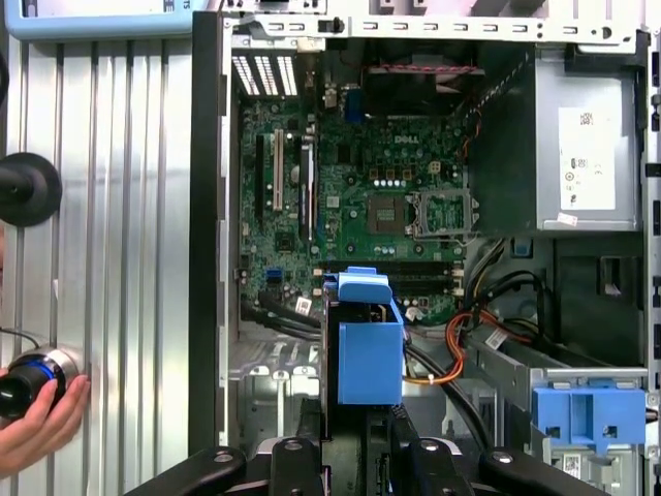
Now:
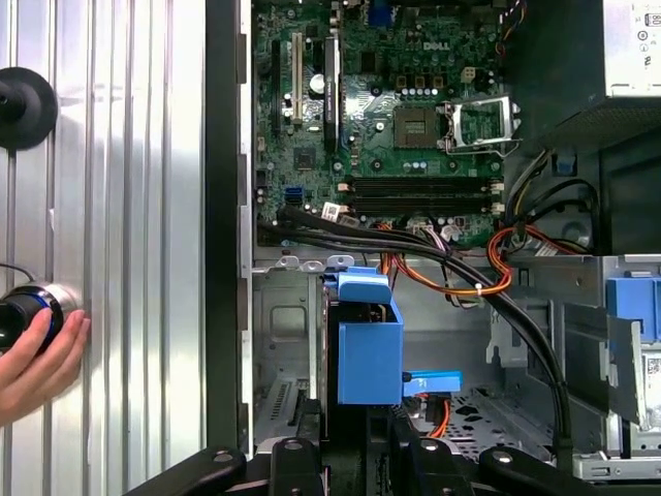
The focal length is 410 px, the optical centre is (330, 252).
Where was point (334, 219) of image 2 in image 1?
[306, 313]
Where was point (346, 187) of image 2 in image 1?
[321, 272]
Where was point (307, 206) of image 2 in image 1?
[286, 286]
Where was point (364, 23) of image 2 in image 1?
[340, 118]
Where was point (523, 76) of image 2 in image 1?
[483, 173]
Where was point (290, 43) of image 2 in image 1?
[273, 136]
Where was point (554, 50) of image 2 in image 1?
[503, 166]
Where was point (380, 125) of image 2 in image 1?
[354, 213]
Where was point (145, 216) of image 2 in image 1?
[140, 289]
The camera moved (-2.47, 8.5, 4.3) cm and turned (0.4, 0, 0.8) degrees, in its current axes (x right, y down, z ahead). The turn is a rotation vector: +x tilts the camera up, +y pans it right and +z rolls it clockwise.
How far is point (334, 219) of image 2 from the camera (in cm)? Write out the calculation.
Match in image 1: (306, 313)
Lens distortion: small
With the camera's turn undone = (306, 313) rotated by (-0.4, 0, -0.8) degrees = (307, 316)
Parallax in y = 316 - 219 = 97 px
Pixels from centre = 316 - 252 = 64 px
Depth = (focal length × move down - pixels from centre × move ahead) / parallax = (410 × 8.5 - 64 × 4.3) / 97 = (3485 - 275.2) / 97 = 3209.8 / 97 = 33.1 cm
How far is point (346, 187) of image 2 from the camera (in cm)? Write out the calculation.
Match in image 1: (321, 272)
Lens distortion: small
With the camera's turn undone = (321, 272) rotated by (-0.4, 0, -0.8) degrees = (321, 275)
Parallax in y = 275 - 187 = 88 px
Pixels from centre = 275 - 252 = 23 px
Depth = (focal length × move down - pixels from centre × move ahead) / parallax = (410 × 8.5 - 23 × 4.3) / 88 = (3485 - 98.9) / 88 = 3386.1 / 88 = 38.5 cm
